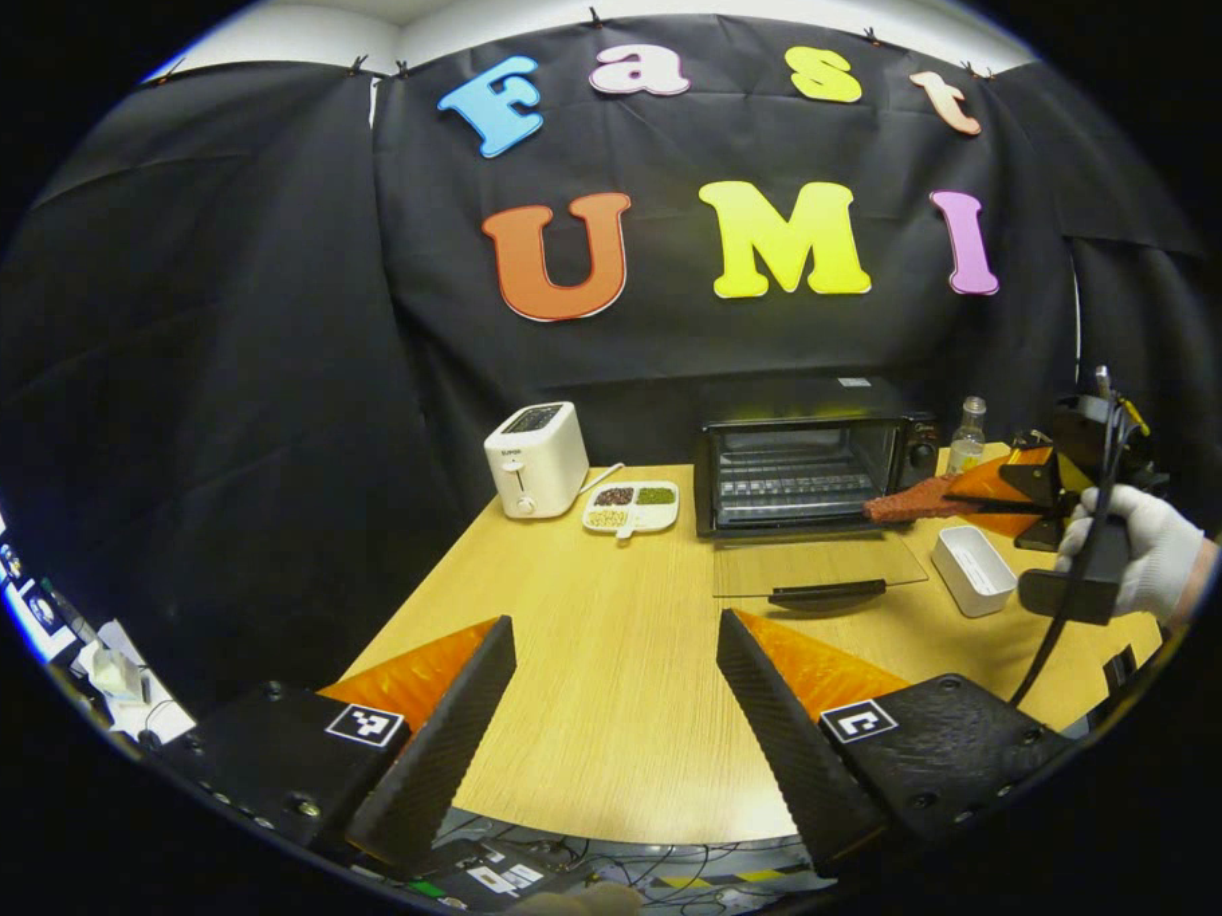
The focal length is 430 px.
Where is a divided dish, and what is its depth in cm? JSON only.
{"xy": [632, 506], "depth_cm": 67.3}
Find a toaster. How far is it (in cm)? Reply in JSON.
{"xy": [535, 458], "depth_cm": 63.2}
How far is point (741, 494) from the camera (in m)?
0.609
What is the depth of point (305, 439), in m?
0.650
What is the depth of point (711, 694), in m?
0.334
